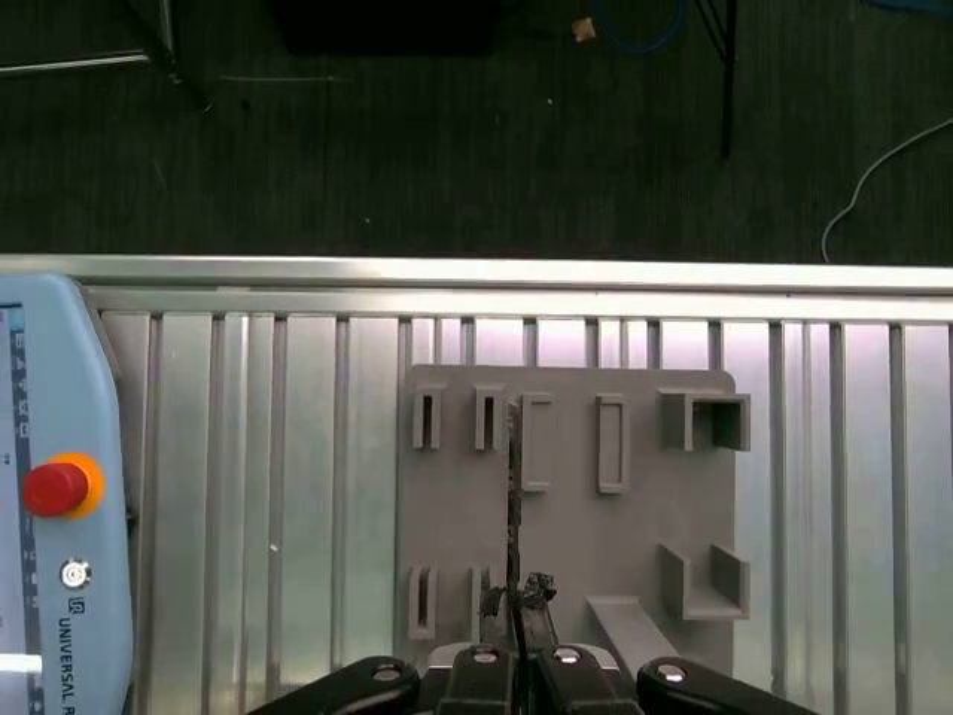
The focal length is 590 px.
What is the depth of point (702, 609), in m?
0.33
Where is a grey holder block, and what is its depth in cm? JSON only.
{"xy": [719, 599], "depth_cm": 33.9}
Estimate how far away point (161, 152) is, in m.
1.19
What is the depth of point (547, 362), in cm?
37.2
